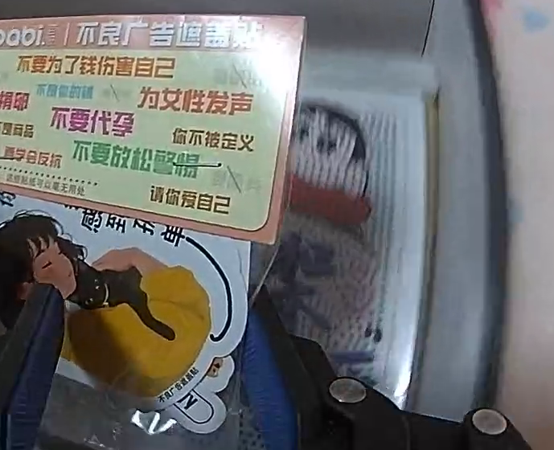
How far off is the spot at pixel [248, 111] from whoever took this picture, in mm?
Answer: 115mm
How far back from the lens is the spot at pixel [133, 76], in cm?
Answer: 11.8cm
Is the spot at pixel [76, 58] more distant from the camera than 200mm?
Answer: No
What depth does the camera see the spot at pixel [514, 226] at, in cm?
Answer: 20.0cm
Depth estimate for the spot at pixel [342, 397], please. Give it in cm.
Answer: 8.6cm
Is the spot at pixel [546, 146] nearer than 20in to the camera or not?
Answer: Yes
